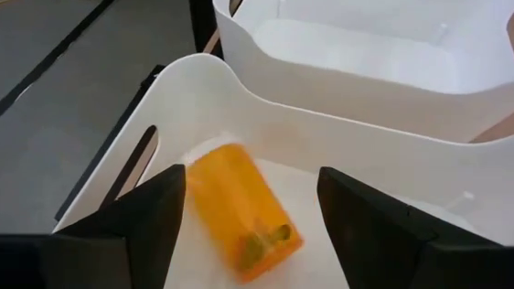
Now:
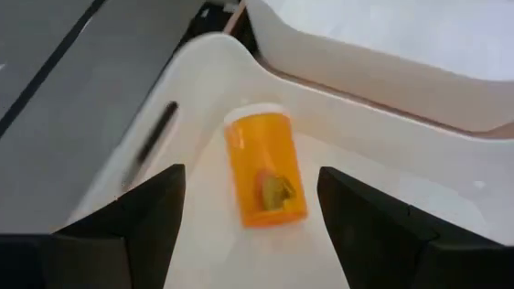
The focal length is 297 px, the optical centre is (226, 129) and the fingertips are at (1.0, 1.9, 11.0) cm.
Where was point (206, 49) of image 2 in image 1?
[188, 67]
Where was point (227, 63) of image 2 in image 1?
[208, 83]
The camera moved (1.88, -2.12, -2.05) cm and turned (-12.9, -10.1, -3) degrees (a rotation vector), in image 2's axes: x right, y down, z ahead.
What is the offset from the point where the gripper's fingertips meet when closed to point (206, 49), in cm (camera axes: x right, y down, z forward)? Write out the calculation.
In image 1: (188, 67)
Lens distortion: small
Corrected for the turn = (188, 67) rotated by (12.9, 10.1, 3) degrees = (245, -8)
Disparity in y = -8 - 49 = -57 px
Pixels from centre = -8 - 129 = -137 px
Depth = (focal length × move down - pixels from centre × move ahead) / disparity = (297 × (-2.12) - (-137) × (-2.05)) / (-57) = (-629.64 - 280.85) / (-57) = -910.49 / (-57) = 16.0 cm
Right of the camera = (x - centre x) × depth / focal length = (206 - 226) × 16.0 / 297 = -1.1 cm
Down from the camera = (y - centre y) × depth / focal length = (49 - 129) × 16.0 / 297 = -4.3 cm
Offset = (right, down, depth) - fingertips = (-1.1, -4.3, 16.0) - (1.0, 1.9, 11.0) = (-2.1, -6.2, 5.0) cm
Between the fingers? no
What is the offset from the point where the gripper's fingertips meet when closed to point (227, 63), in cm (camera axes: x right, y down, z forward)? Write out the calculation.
In image 1: (208, 83)
Lens distortion: small
Corrected for the turn = (208, 83) rotated by (12.9, 10.1, 3) degrees = (266, 11)
Disparity in y = 11 - 63 = -52 px
Pixels from centre = 11 - 129 = -118 px
Depth = (focal length × move down - pixels from centre × move ahead) / disparity = (297 × (-2.12) - (-118) × (-2.05)) / (-52) = (-629.64 - 241.9) / (-52) = -871.54 / (-52) = 16.8 cm
Right of the camera = (x - centre x) × depth / focal length = (227 - 226) × 16.8 / 297 = 0.1 cm
Down from the camera = (y - centre y) × depth / focal length = (63 - 129) × 16.8 / 297 = -3.7 cm
Offset = (right, down, depth) - fingertips = (0.1, -3.7, 16.8) - (1.0, 1.9, 11.0) = (-0.9, -5.6, 5.8) cm
Between the fingers? no
